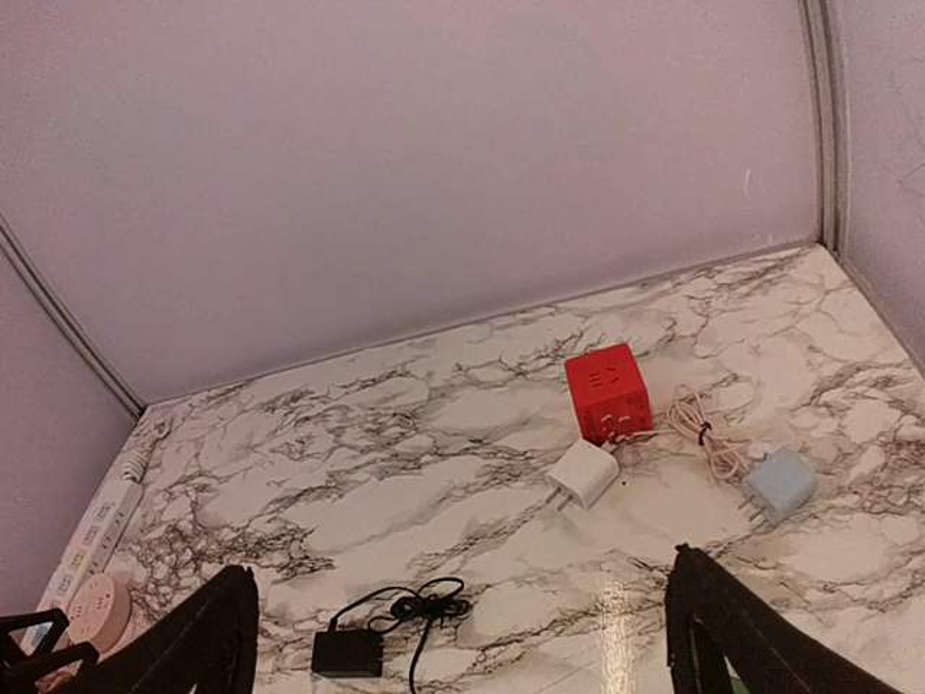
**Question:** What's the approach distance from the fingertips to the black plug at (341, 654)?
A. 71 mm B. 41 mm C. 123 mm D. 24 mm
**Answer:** C

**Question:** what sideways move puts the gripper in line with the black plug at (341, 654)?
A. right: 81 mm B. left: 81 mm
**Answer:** B

